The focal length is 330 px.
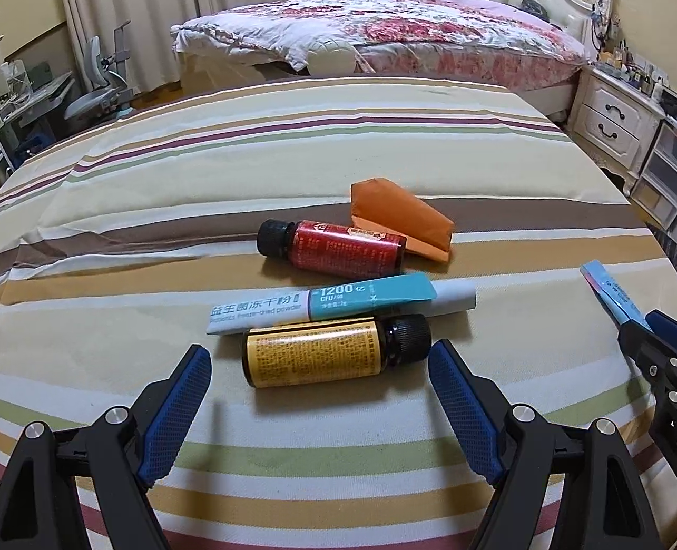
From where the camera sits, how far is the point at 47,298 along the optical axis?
0.151 metres

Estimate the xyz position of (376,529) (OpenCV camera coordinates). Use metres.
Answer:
(0.015, 0.092, 0.090)

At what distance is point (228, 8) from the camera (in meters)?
1.896

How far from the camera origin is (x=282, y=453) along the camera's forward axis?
0.109 meters

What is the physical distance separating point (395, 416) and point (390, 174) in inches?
6.16

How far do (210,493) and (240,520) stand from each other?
1.6 centimetres

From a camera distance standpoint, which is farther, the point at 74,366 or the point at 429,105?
the point at 429,105

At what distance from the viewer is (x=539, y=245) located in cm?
16.9

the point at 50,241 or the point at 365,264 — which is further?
the point at 50,241

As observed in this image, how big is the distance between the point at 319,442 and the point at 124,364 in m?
0.100

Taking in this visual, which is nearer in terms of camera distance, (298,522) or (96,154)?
(298,522)

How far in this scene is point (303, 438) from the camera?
0.370 feet

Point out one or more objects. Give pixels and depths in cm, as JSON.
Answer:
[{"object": "red bottle", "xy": [336, 247], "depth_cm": 14.5}, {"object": "floral quilt", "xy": [394, 26], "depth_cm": 60.1}, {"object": "yellow-labelled bottle", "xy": [315, 353], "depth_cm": 11.3}, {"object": "folded orange paper", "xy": [404, 216], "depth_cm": 16.4}]

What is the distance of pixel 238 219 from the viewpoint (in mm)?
188

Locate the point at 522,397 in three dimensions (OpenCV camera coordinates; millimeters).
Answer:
(80, 53, 117)

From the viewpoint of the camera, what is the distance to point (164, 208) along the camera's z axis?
0.199 m

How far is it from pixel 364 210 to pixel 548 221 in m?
0.127

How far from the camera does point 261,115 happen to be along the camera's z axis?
11.09 inches
